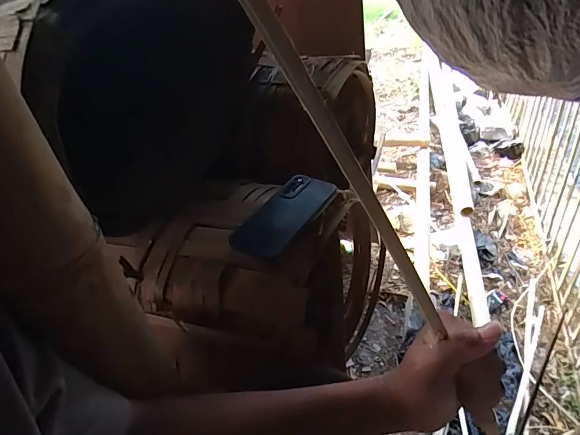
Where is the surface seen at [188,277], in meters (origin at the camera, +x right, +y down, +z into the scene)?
(-0.127, 0.076, 0.499)

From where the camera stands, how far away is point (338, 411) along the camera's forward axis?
1.067 feet

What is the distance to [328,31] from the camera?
3.452ft

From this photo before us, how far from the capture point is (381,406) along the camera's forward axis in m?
0.31

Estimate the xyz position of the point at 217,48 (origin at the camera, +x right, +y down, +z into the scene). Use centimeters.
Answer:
(-14.7, -34.9, 81.1)

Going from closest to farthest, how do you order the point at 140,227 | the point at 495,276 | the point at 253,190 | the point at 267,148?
the point at 140,227
the point at 253,190
the point at 267,148
the point at 495,276

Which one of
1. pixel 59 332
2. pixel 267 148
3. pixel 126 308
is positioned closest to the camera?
pixel 59 332

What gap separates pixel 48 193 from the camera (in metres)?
0.27

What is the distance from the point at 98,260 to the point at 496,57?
0.99m

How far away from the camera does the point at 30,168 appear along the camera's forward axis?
0.26 m

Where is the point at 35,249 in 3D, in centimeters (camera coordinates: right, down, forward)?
(-16.6, 2.1, 26.8)

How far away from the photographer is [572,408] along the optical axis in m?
1.14

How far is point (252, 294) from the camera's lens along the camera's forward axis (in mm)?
476

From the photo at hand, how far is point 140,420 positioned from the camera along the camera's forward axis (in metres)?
0.34

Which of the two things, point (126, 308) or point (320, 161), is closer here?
point (126, 308)

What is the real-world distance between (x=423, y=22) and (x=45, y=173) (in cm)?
114.2

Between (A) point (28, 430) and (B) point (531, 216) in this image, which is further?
(B) point (531, 216)

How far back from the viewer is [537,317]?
54.68 inches

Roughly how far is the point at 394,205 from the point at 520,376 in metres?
1.12

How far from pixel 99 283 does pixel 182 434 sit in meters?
0.14

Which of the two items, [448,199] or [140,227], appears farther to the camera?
[448,199]

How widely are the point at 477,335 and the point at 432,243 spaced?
5.335 ft

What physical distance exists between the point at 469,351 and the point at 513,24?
29.23 inches
